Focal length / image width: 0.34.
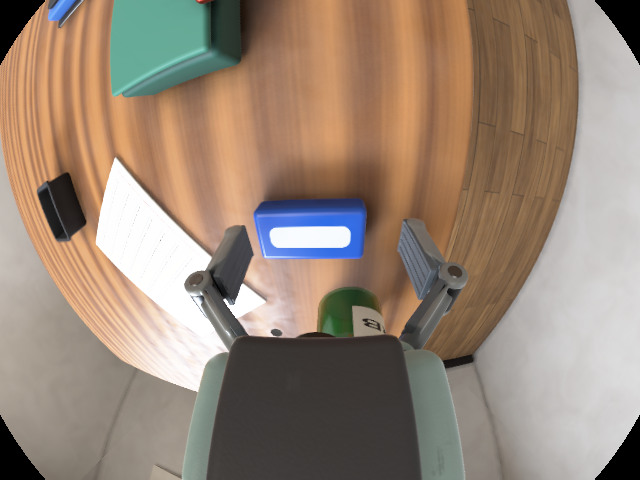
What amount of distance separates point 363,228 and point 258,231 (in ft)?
0.261

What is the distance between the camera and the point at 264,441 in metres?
0.021

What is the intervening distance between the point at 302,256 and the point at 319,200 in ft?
0.152

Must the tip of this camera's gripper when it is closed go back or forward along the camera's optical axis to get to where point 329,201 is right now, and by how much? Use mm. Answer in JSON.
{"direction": "forward", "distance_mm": 27}

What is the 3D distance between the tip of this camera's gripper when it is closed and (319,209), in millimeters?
27

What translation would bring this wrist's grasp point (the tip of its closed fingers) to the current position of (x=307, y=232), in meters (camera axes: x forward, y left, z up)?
(0.026, 0.012, 0.003)

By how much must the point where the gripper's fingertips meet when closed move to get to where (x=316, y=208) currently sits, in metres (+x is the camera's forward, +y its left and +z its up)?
(0.019, 0.005, 0.020)

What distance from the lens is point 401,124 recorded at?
0.136m

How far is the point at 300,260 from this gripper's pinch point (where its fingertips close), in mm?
78

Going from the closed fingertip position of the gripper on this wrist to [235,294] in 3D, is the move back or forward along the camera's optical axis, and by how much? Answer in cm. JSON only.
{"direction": "back", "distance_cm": 2.5}

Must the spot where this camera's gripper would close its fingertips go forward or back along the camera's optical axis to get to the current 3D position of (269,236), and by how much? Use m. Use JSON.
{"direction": "forward", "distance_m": 0.030}

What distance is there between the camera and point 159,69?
76 millimetres

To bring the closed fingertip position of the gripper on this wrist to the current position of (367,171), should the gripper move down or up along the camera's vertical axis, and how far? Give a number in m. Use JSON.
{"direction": "up", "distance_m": 0.050}

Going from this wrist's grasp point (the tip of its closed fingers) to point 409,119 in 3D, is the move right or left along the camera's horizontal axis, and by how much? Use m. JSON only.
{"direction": "right", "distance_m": 0.062}

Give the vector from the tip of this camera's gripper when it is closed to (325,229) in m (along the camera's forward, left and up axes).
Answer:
(0.024, -0.001, 0.005)

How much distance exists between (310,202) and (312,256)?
43 mm

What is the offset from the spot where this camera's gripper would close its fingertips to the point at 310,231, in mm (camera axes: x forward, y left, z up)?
(26, 10, 4)

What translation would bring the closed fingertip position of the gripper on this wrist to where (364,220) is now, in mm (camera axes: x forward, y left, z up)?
(20, -29, 12)

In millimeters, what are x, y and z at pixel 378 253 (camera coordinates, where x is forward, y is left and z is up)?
(199, -54, -13)

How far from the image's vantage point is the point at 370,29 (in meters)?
0.098
